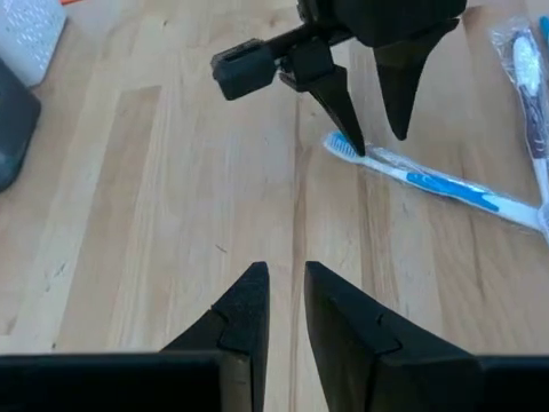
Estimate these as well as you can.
The surface at column 221, row 140 sits 33.0 cm from the camera.
The surface at column 235, row 179 sits 31.0 cm from the camera.
The surface at column 121, row 73 sits 39.7 cm from the camera.
